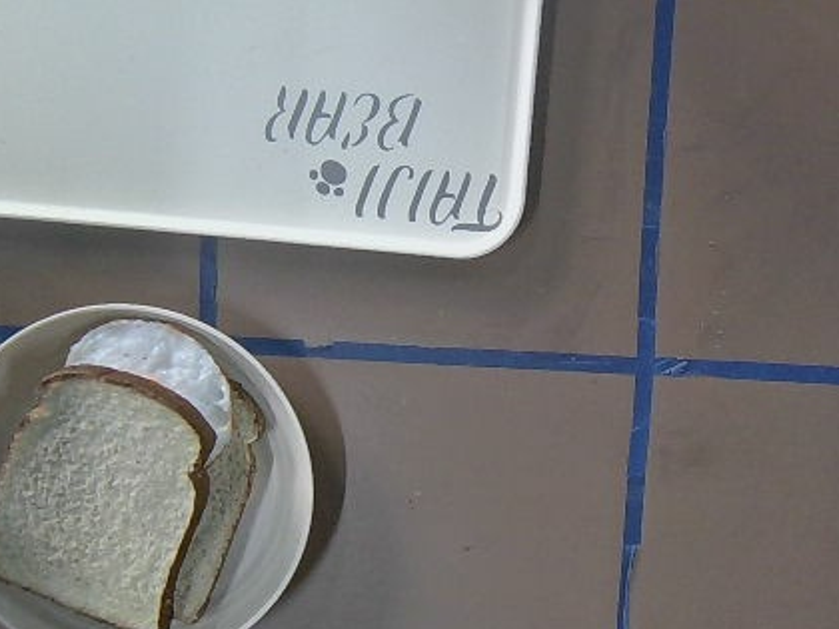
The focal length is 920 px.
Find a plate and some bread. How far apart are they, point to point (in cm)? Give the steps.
Plate: pixel (264, 556), depth: about 50.6 cm
Bread: pixel (100, 492), depth: about 48.6 cm
Difference in the image plane: about 8.9 cm
Depth difference = 50.6 - 48.6 = 2.0 cm
Straight-line distance = sqrt(difference in the image plane^2 + depth difference^2) = sqrt(8.9^2 + 2.0^2) = 9.1 cm
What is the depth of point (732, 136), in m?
0.498
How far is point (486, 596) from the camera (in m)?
0.521
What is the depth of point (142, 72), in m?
0.502
